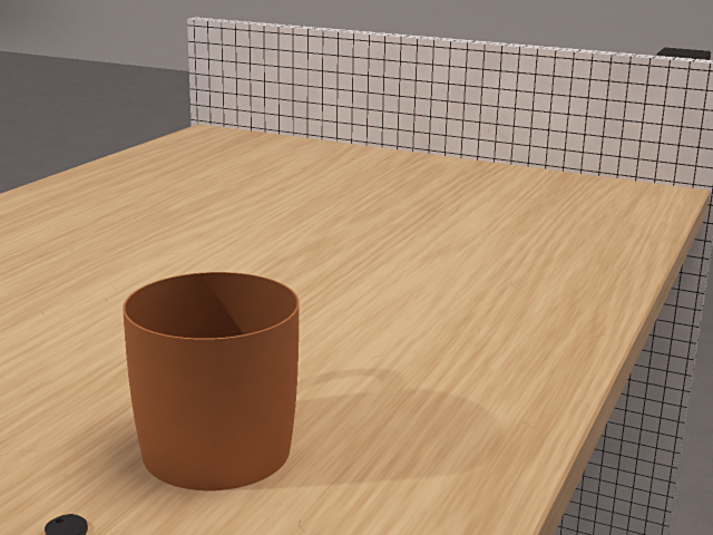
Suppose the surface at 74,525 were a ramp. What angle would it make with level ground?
0 deg
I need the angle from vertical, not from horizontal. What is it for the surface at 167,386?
2 deg
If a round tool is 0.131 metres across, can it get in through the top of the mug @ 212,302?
nope
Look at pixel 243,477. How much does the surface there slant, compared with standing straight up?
8 deg
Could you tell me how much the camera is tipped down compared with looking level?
21 deg
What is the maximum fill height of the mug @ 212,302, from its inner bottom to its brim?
0.090 metres
